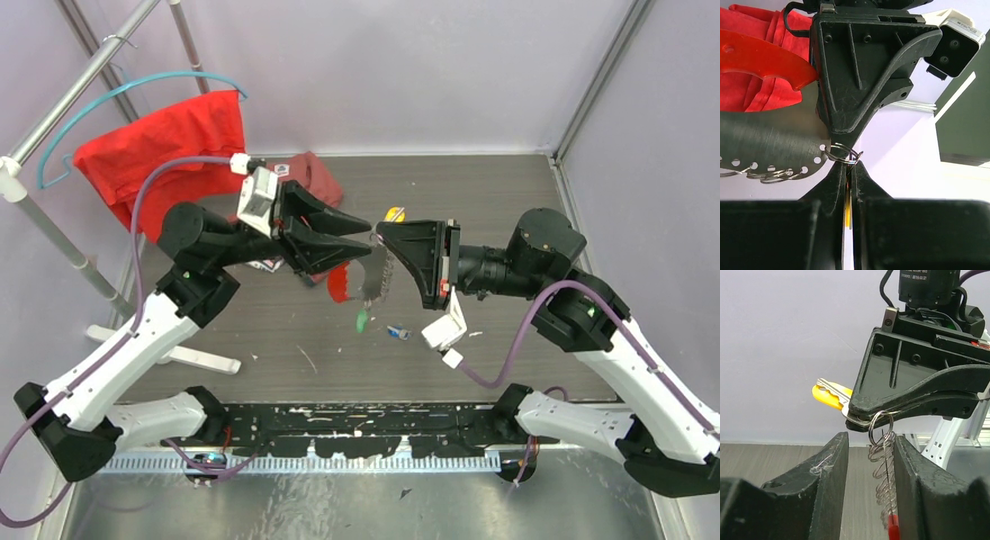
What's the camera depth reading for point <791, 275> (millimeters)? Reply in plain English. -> Point <791, 275> has a depth from the camera of 631 millimeters.
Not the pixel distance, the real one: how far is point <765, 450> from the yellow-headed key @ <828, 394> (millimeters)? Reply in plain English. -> In the real scene, point <765, 450> and the yellow-headed key @ <828, 394> are separated by 724 millimeters, point to point.
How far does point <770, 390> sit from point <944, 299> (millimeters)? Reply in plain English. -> As the crow flies, point <944, 299> to point <770, 390> is 661 millimeters.
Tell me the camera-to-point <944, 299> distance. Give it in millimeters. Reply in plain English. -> Point <944, 299> is at a depth of 244 millimeters.
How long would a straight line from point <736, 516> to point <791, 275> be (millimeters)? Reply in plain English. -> Measured in 3D, the distance from point <736, 516> to point <791, 275> is 696 millimeters.
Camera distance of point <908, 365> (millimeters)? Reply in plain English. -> The z-distance from the camera to point <908, 365> is 189 millimeters.
